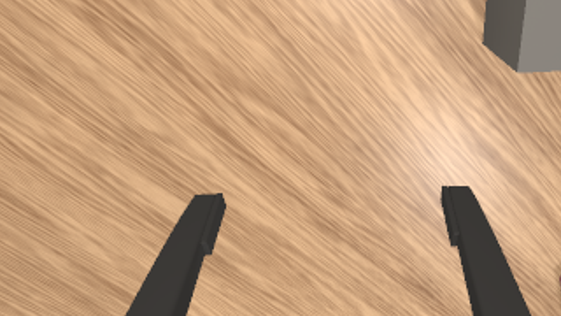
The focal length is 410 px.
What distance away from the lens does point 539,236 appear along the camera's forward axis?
9.50 inches

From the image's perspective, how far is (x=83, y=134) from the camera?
238 mm

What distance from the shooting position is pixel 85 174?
252 millimetres

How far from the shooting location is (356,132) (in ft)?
0.718

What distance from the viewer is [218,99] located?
8.60 inches

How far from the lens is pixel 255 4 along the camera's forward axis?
0.190 meters

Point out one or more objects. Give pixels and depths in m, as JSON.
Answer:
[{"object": "cube", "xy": [560, 9], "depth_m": 0.132}]

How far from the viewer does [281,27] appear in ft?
0.637

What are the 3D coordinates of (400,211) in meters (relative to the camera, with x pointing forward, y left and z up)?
(0.243, -0.073, -0.032)

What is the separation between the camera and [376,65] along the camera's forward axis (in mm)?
198
